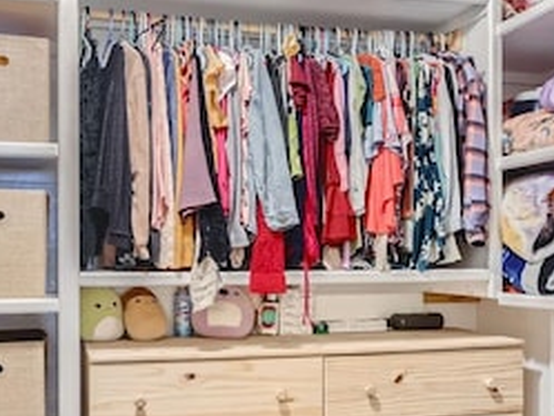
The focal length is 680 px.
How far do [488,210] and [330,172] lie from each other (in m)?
0.57

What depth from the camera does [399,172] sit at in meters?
2.16

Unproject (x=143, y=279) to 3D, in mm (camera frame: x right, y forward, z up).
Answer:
(-397, 1956, -211)

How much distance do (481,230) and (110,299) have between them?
1.22 meters

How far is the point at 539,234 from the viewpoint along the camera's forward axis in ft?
7.15

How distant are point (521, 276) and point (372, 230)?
1.64 feet

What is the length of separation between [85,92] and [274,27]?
0.69 metres

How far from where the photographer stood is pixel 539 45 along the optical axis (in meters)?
2.48

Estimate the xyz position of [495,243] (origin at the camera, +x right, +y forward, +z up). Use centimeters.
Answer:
(70, 234, -12)

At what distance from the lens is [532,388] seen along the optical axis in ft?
7.62

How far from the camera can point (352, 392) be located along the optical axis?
6.61 feet

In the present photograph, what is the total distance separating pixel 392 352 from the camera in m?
2.07

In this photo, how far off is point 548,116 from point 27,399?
1.74 meters

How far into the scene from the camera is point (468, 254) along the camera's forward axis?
2.41 metres

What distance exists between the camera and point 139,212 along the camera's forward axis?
6.17 ft

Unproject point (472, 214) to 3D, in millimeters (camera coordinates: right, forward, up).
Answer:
(611, 2295, -29)

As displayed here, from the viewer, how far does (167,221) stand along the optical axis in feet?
6.35

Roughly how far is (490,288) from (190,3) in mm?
1336
